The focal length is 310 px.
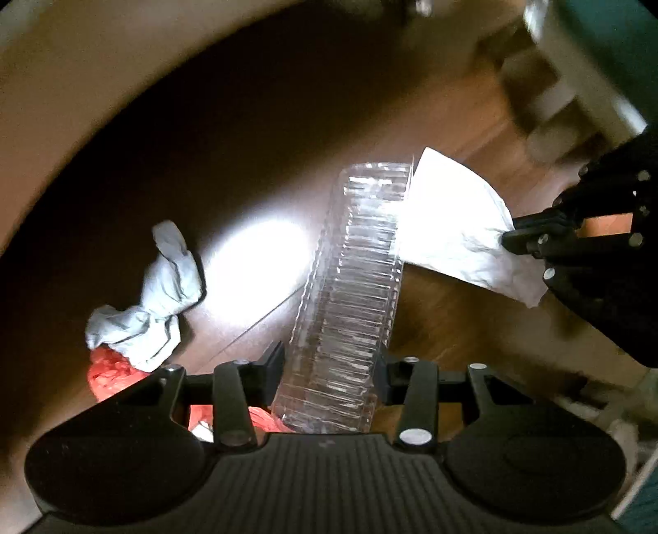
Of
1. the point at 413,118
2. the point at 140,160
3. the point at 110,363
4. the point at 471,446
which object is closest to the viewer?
the point at 471,446

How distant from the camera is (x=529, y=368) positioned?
308 mm

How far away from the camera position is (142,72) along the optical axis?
103 mm

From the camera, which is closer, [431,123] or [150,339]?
[150,339]

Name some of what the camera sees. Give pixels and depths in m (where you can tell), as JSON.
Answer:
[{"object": "dark wood floor", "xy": [247, 144], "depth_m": 0.267}, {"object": "grey crumpled wad", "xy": [152, 300], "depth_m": 0.227}, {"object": "ribbed clear plastic tray", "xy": [350, 296]}]

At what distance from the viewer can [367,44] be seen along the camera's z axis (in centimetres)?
28.1

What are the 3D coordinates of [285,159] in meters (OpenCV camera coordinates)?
(-0.037, -0.105, 0.271)

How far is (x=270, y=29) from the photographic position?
0.267m

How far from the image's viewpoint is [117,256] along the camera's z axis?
0.254 m

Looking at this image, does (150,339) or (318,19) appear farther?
(318,19)

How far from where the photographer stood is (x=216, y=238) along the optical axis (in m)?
0.265

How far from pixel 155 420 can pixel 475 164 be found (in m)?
0.347

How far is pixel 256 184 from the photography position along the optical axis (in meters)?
0.269

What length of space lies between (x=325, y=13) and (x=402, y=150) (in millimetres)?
208

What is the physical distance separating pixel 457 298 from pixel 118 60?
12.77 inches

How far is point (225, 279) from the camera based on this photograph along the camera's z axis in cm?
26.7

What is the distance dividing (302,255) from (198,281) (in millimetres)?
95

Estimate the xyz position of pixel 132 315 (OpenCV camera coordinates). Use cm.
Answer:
(-16.4, 3.6, 22.4)
